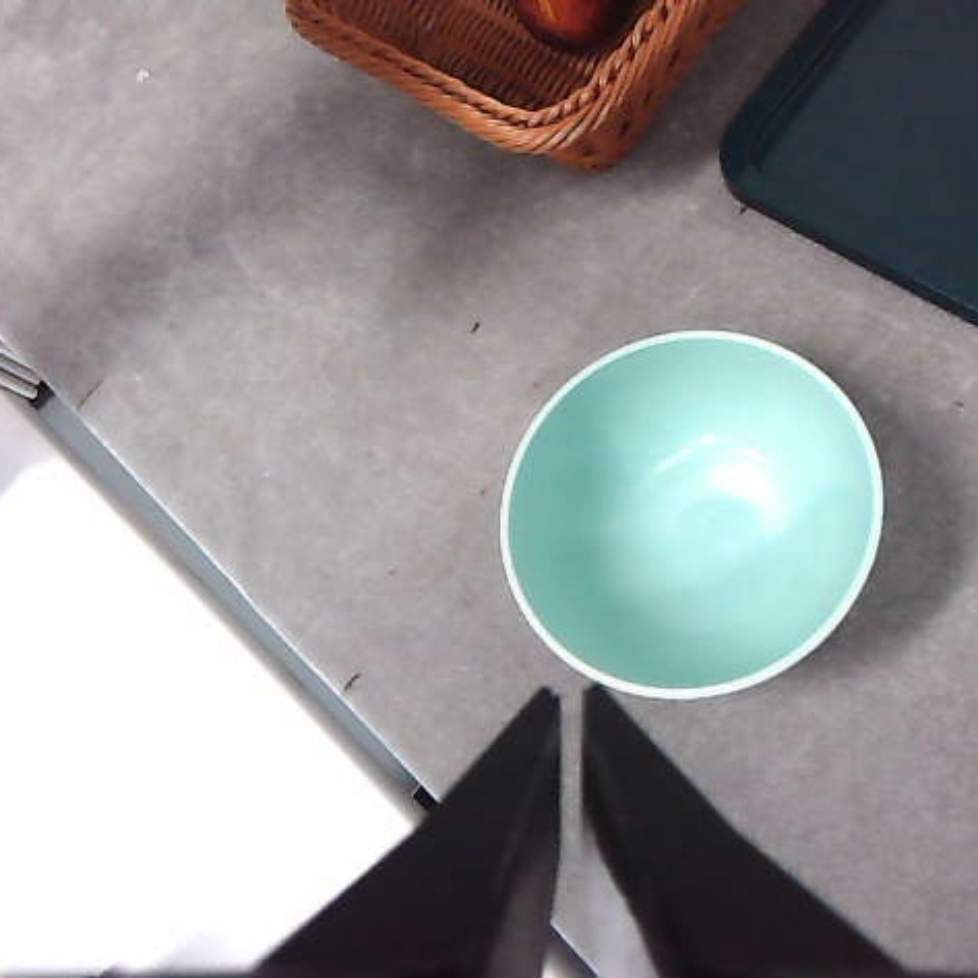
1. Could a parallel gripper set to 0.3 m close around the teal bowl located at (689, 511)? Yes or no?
yes
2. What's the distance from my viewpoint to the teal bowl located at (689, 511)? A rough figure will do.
34 cm
